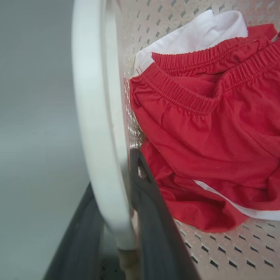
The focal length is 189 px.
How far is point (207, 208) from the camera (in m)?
0.178
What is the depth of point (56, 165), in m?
0.352
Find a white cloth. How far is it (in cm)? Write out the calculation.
Position in the image: (202, 32)
Opposite edges: (136, 55), (242, 17)
Size in the image = √((242 − 136)² + (55 − 17)²) = 113 px
Physical size ≈ 10.4 cm
Distance from the camera = focal length × physical size ÷ size in the image = 189 × 10.4 ÷ 113 = 17.4 cm
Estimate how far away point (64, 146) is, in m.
0.351
